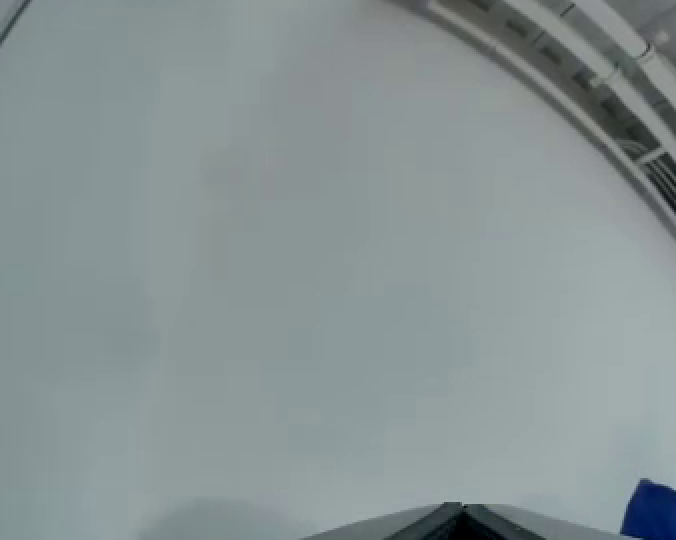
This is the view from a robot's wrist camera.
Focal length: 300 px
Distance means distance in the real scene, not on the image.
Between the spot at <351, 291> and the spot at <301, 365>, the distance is 26.2 cm.
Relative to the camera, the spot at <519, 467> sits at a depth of 84.6 cm.
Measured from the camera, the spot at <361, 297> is 93.6 cm away.
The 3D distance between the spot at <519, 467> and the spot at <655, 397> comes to 112.8 cm.
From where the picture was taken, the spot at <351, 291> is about 93.6 cm away.
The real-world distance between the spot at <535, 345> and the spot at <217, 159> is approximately 126.3 cm.
